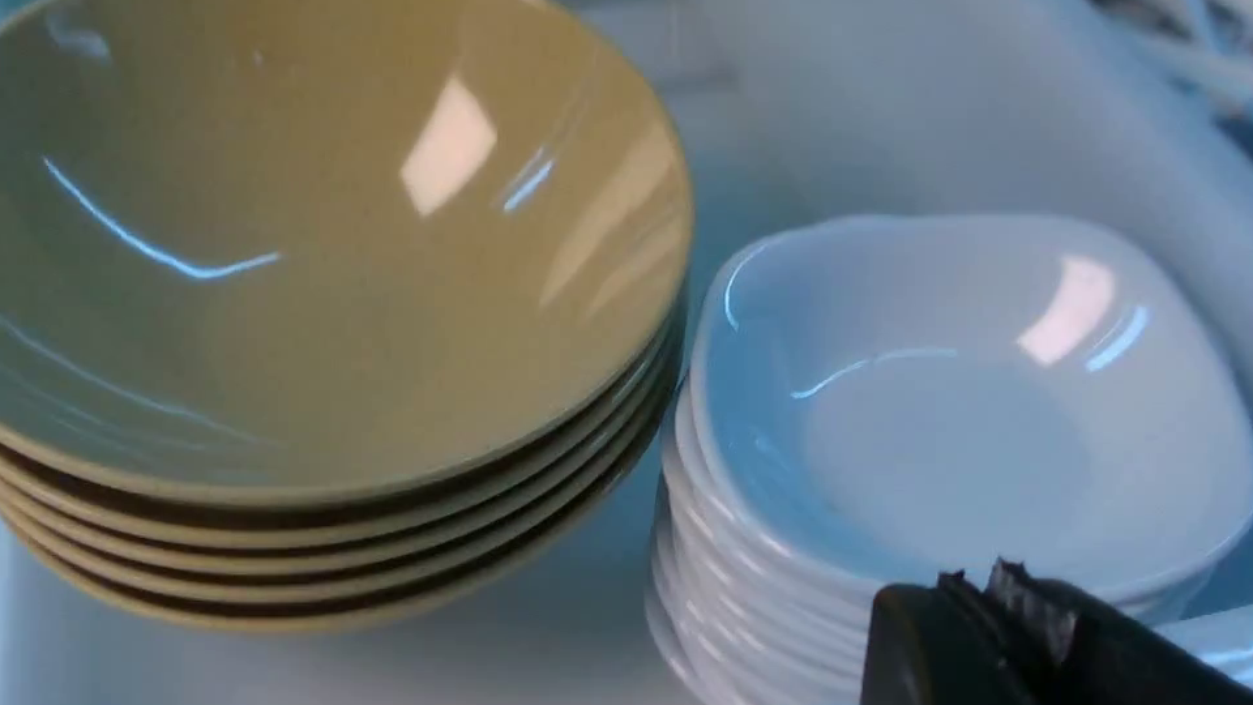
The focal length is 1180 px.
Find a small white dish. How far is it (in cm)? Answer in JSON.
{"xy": [967, 406], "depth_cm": 31.9}
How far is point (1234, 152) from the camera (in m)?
0.321
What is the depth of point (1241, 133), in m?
0.425
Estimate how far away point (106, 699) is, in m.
0.381
